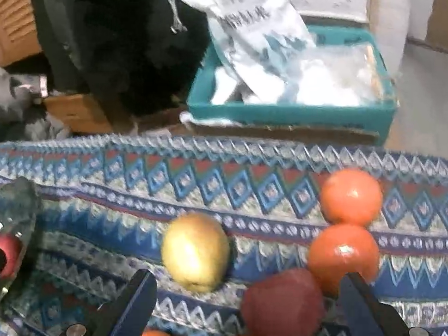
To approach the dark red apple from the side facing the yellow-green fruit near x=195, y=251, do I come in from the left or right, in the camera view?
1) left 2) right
1
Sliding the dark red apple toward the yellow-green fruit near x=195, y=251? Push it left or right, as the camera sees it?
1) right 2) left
2
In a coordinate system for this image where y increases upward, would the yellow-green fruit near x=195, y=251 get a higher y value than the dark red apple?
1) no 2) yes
2
